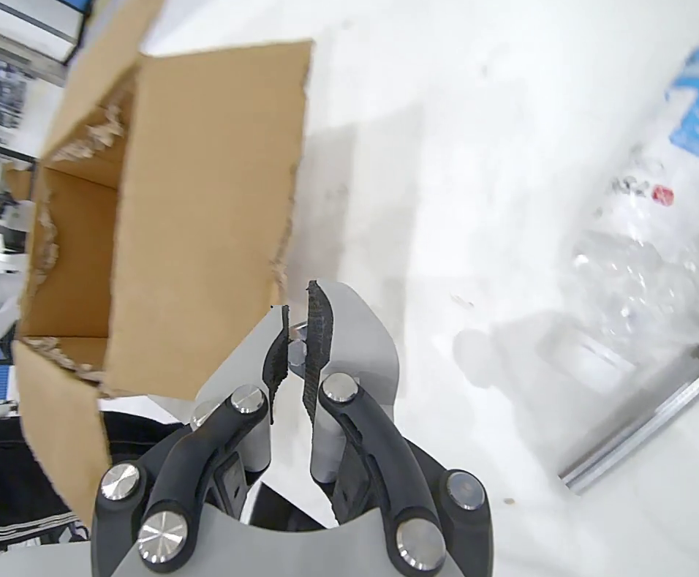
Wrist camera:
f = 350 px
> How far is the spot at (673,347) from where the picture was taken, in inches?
7.1 in
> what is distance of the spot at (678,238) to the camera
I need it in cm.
15.6 cm
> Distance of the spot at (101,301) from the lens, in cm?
44.7 cm
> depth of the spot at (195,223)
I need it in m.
0.215 m
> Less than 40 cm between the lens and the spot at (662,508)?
yes
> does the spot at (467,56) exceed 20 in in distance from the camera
no
